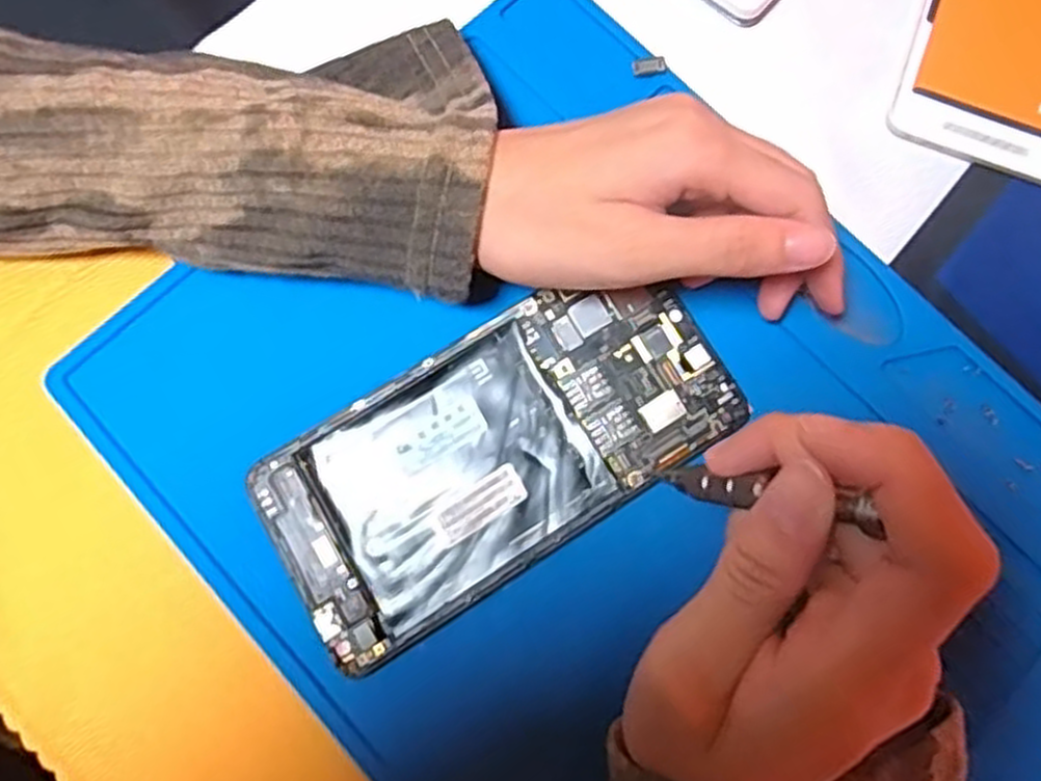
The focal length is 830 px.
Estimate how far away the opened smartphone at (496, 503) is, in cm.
26.7
